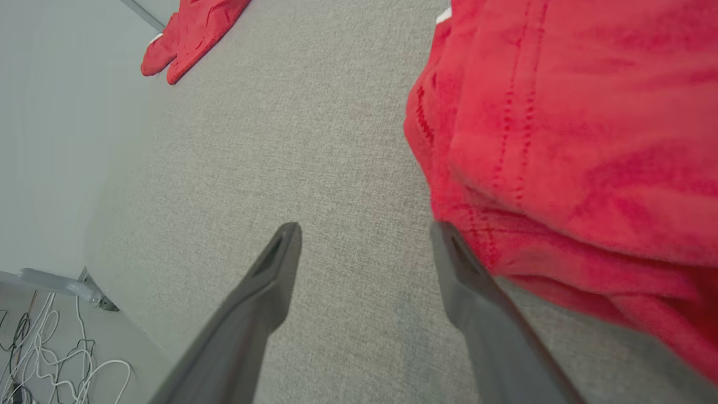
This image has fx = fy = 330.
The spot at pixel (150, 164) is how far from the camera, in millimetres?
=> 353 mm
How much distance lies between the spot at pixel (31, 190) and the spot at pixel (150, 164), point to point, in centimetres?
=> 90.7 cm
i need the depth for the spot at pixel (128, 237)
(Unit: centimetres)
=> 34.5 cm
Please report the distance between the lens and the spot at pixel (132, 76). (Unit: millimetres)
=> 1082 mm
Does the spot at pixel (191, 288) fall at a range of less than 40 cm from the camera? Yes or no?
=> Yes
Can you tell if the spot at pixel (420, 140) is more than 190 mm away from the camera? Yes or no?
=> No
